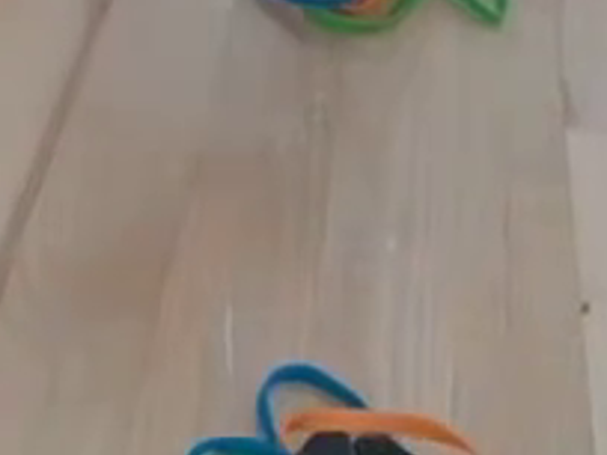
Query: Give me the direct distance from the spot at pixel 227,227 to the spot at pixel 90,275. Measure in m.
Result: 0.050 metres.
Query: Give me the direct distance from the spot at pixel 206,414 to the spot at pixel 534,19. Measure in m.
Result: 0.260 metres.
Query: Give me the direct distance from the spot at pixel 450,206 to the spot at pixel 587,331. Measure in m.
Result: 0.065 metres.
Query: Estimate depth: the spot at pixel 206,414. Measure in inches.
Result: 10.7 inches.
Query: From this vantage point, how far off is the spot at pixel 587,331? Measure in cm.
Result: 33.0 centimetres.
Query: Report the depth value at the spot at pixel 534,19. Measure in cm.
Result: 44.4 centimetres.
